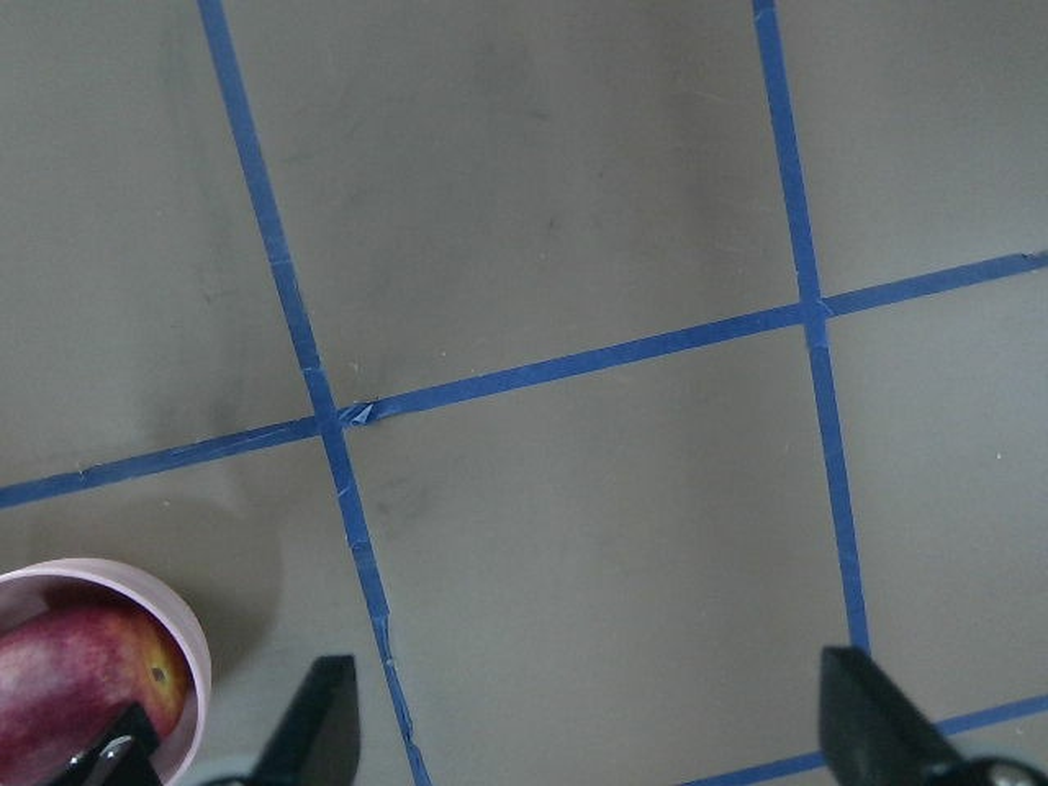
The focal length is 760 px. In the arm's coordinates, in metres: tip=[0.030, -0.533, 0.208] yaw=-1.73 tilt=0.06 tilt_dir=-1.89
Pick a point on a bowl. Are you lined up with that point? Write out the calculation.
Bowl: pixel (30, 590)
Going straight down, the gripper lands at: (532, 468)
Offset right in the image ≈ -0.220 m
Offset up in the image ≈ -0.040 m
Image right, in the arm's axes = (cos(yaw), sin(yaw)) = (cos(-1.73), sin(-1.73)) = (-0.159, -0.987)
Image up, in the arm's axes = (-sin(yaw), cos(yaw)) = (0.987, -0.159)
Move = offset right × image right + offset up × image up = -0.220 × (-0.159, -0.987) + (-0.040) × (0.987, -0.159) = (-0.004, 0.224) m
Goal = tip + move = (0.030, -0.533) + (-0.004, 0.224) = (0.026, -0.309) m
Length of the move = √((-0.004)² + 0.224²) = 0.224 m
Lined up (within 0.02 m)? 0.224 ≥ 0.02, so no
